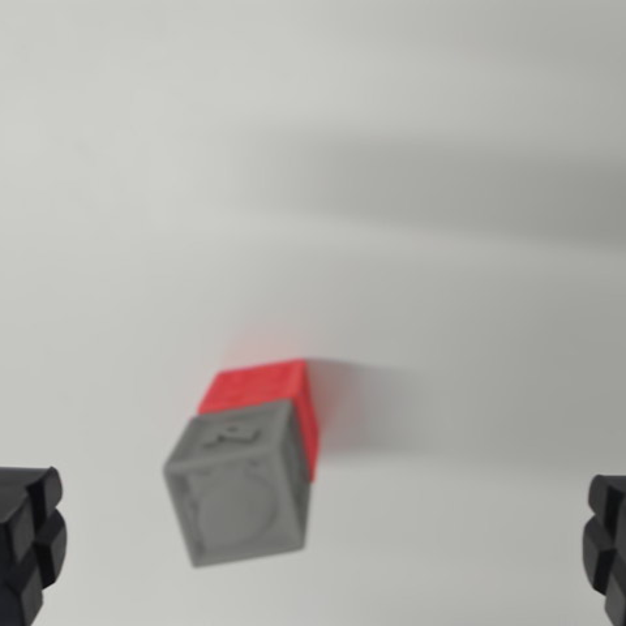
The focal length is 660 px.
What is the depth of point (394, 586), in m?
0.43
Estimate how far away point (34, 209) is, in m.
0.37
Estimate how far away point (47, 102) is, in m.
0.35
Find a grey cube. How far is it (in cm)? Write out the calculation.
Location: (238, 470)
Edge pixels: (225, 411), (251, 556)
Apparent span = sqrt((251 - 225)**2 + (556 - 411)**2) = 147 px
Real span ~ 7.2 cm
Depth = focal length * real span / apparent span = 660 * 7.2 / 147 = 32.3 cm
